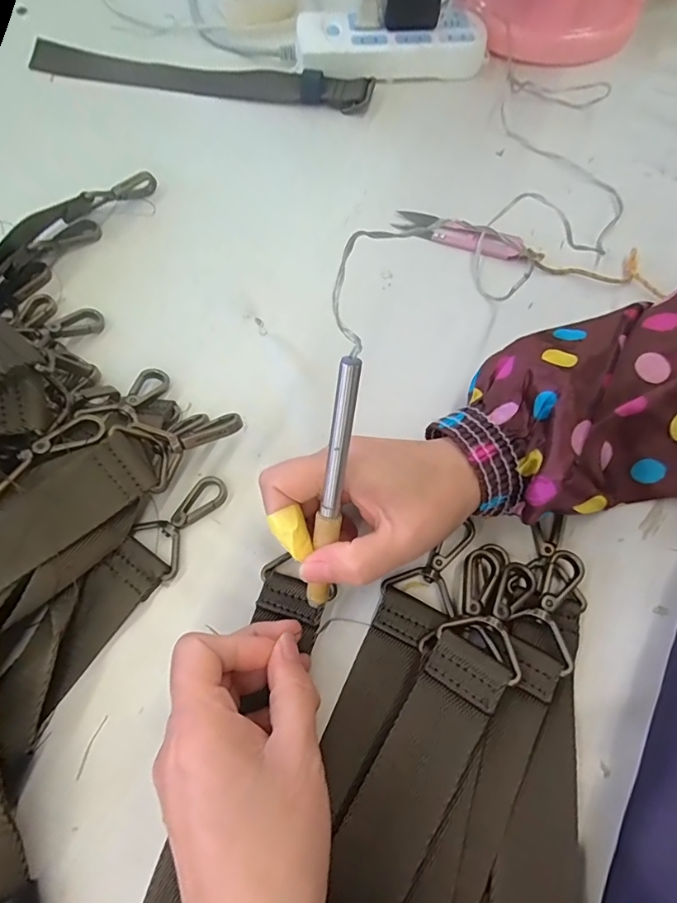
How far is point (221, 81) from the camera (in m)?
0.445
